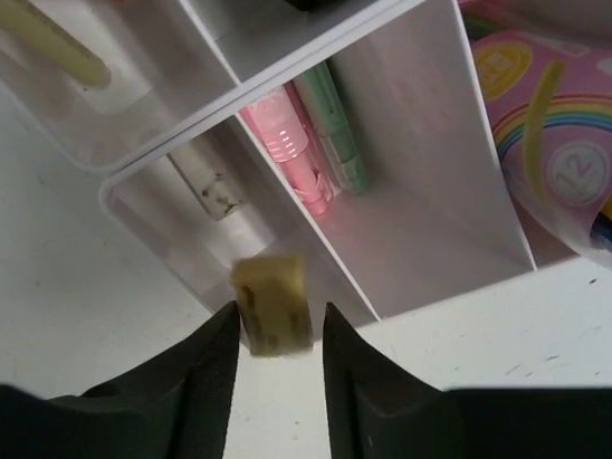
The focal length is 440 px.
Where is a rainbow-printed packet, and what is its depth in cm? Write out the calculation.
Location: (566, 135)
Edges: (549, 231), (569, 41)
Apparent size = sqrt((569 - 549)^2 + (231 - 41)^2) = 191 px
True size ≈ 4.8 cm
Distance = focal length * true size / apparent size = 440 * 4.8 / 191 = 11.1 cm
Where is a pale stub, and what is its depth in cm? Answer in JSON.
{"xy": [207, 182], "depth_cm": 19.8}
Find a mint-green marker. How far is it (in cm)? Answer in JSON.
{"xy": [343, 145], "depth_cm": 19.7}
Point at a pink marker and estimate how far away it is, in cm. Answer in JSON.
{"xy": [293, 140], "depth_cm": 19.6}
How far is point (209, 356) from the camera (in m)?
0.101
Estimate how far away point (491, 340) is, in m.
0.343
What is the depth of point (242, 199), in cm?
21.0
